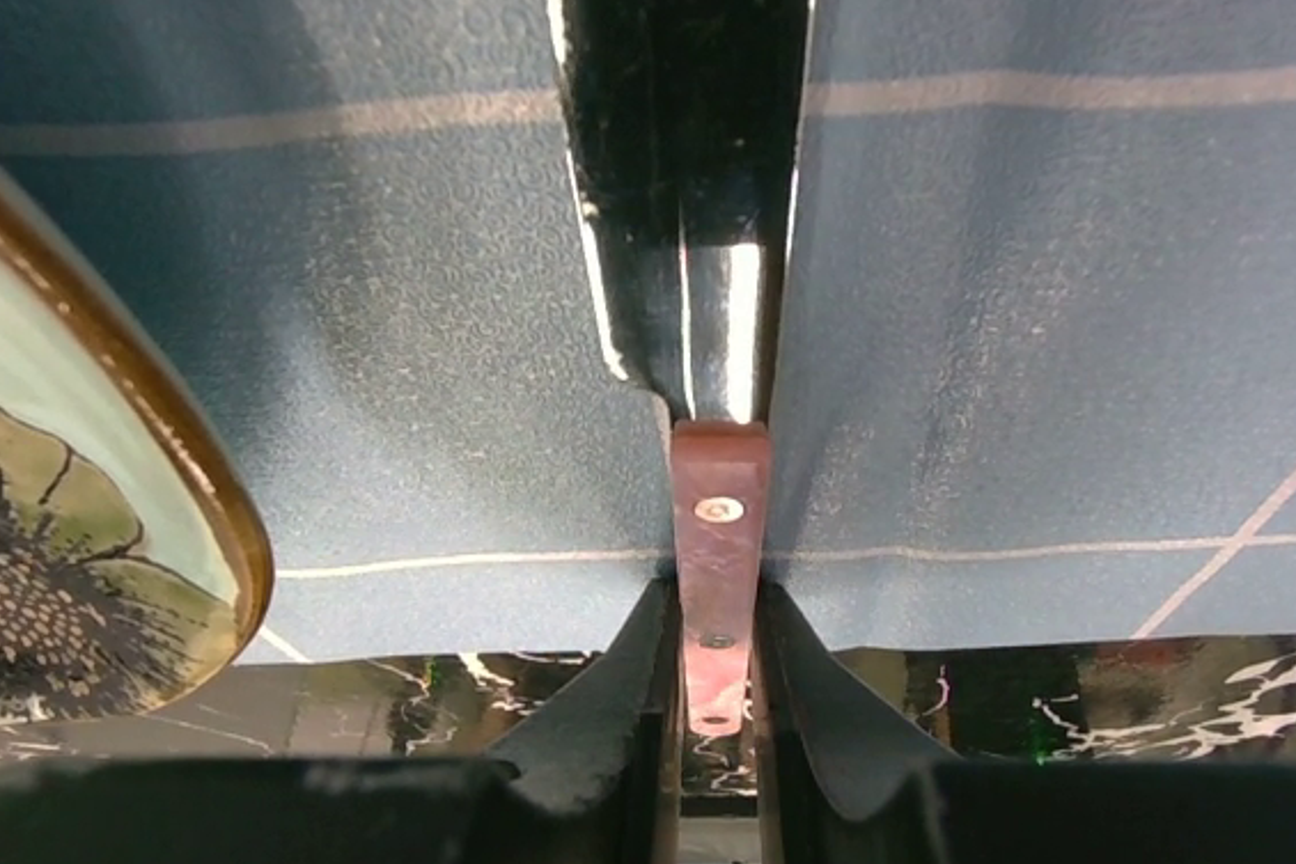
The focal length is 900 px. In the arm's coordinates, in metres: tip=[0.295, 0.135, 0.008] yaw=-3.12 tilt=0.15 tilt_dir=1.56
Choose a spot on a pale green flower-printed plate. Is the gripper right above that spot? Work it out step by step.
Pale green flower-printed plate: at (127, 537)
Spot straight below the gripper: (718, 589)
Error right in the image ≈ -0.064 m
Error up in the image ≈ 0.051 m
Image right, in the arm's axes = (cos(yaw), sin(yaw)) = (cos(-3.12), sin(-3.12)) = (-1.000, -0.022)
Image up, in the arm's axes = (-sin(yaw), cos(yaw)) = (0.022, -1.000)
Move = error right · image right + error up · image up = -0.064 · (-1.000, -0.022) + 0.051 · (0.022, -1.000) = (0.065, -0.050) m
Goal = tip + move = (0.295, 0.135) + (0.065, -0.050) = (0.360, 0.085) m
Distance to move = √(0.065² + (-0.050)²) = 0.082 m
Lined up (within 0.02 m)? 0.082 ≥ 0.02, so no
